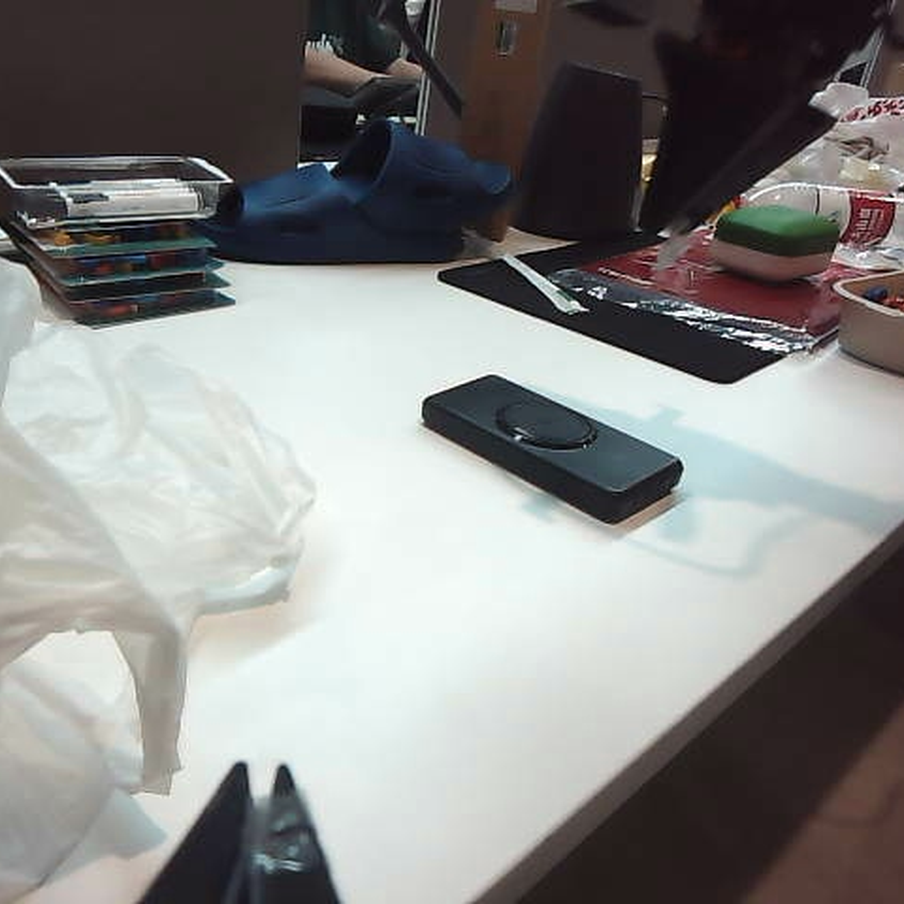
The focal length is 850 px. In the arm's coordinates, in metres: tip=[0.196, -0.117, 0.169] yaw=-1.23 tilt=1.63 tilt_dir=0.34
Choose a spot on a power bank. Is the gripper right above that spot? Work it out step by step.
Power bank: at (579, 460)
Going straight down, the gripper lands: below the image
Error right in the image ≈ 0.136 m
Error up in the image ≈ 0.347 m
Image right, in the arm's axes = (cos(yaw), sin(yaw)) = (cos(-1.23), sin(-1.23)) = (0.334, -0.942)
Image up, in the arm's axes = (-sin(yaw), cos(yaw)) = (0.942, 0.334)
Move = error right × image right + error up × image up = 0.136 × (0.334, -0.942) + 0.347 × (0.942, 0.334) = (0.372, -0.012) m
New position = tip + move = (0.196, -0.117) + (0.372, -0.012) = (0.568, -0.129) m
Length of the move = √(0.372² + (-0.012)²) = 0.372 m
Lined up (within 0.02 m)? 0.372 ≥ 0.02, so no
